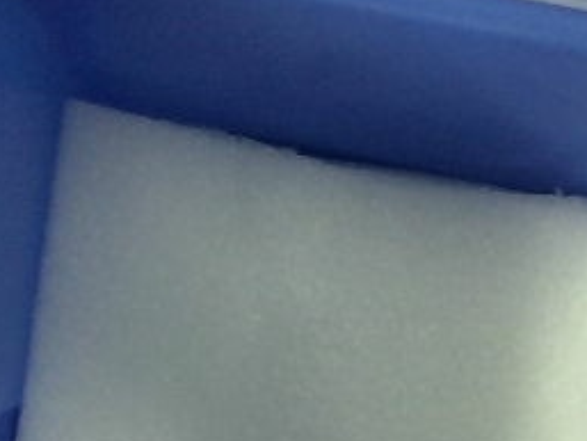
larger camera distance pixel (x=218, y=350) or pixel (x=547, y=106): pixel (x=218, y=350)
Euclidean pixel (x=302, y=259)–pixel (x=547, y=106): 1.9 inches
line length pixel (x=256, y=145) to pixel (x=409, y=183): 1.0 inches
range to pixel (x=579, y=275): 6.7 inches
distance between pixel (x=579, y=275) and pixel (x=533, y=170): 0.7 inches
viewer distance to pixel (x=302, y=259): 7.0 inches
